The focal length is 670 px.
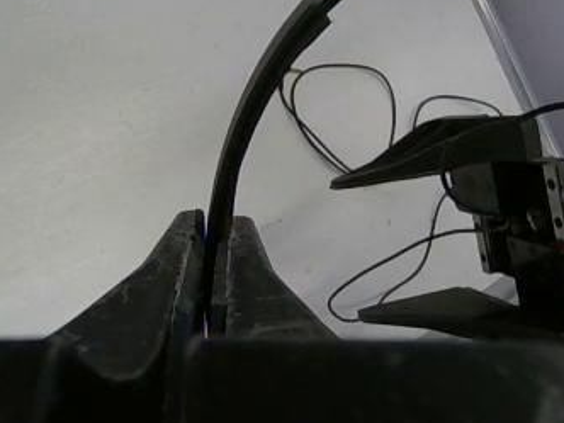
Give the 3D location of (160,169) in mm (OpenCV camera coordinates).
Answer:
(-96, -34, 523)

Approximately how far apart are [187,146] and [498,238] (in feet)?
0.83

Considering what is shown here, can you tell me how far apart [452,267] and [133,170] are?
327 millimetres

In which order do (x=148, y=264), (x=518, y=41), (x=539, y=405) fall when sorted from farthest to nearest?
(x=518, y=41) → (x=148, y=264) → (x=539, y=405)

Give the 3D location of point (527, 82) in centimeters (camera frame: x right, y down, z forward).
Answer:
(28.3, -15.0, 77.7)

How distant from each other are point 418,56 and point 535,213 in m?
0.35

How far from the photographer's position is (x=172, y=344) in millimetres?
82

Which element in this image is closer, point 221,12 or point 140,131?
point 140,131

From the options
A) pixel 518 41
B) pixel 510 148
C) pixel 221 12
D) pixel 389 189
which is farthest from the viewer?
pixel 518 41

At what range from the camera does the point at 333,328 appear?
0.58 meters

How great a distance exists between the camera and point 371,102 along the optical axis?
25.01 inches

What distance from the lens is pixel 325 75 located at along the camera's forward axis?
0.61m

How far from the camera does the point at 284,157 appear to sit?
22.86 inches

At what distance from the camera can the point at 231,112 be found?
1.834ft

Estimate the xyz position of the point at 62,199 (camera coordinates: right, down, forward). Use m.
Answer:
(-0.162, -0.009, 0.482)

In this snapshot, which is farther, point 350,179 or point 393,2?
point 393,2

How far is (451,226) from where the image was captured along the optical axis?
2.180 feet

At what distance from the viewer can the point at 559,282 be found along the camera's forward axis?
34.8 cm

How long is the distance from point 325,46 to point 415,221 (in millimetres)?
186

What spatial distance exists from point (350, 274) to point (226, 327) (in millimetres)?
520

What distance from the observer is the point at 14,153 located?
468mm

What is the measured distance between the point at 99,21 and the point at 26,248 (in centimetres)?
18.6

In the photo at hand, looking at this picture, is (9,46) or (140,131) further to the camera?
(140,131)
